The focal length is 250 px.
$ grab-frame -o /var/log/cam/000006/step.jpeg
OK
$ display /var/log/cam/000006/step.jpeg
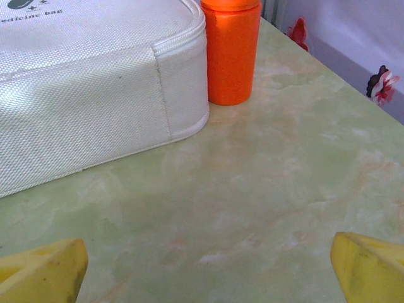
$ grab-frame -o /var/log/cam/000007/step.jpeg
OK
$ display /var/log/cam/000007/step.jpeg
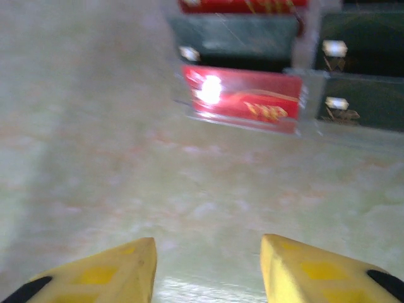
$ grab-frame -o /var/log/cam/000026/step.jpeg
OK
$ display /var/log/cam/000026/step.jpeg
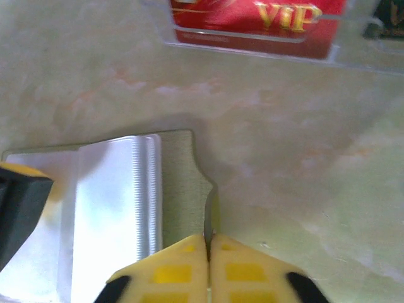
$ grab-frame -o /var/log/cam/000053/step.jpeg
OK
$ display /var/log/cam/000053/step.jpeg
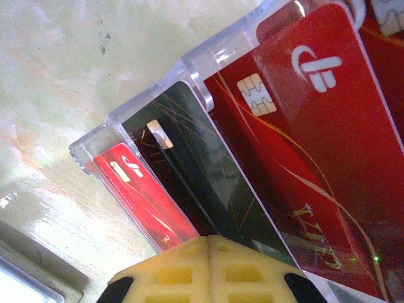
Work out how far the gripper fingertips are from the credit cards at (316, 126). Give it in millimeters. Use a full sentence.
The credit cards at (316, 126) lies roughly 59mm from the fingertips.
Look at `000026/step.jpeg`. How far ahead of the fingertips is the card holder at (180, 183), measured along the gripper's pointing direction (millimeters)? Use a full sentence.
Projected onto the approach axis, the distance from the fingertips to the card holder at (180, 183) comes to 53mm.
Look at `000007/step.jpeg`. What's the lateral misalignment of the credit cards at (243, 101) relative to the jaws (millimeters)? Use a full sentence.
The left-right offset of the credit cards at (243, 101) with respect to the end effector is 28mm to the right.
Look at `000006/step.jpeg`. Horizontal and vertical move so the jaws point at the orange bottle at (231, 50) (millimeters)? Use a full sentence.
Aiming the tool tip at the orange bottle at (231, 50) without moving forward requires 21mm to the right and 63mm up.
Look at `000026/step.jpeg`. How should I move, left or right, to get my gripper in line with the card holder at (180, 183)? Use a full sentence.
Relative to the end effector, the card holder at (180, 183) falls on the left.
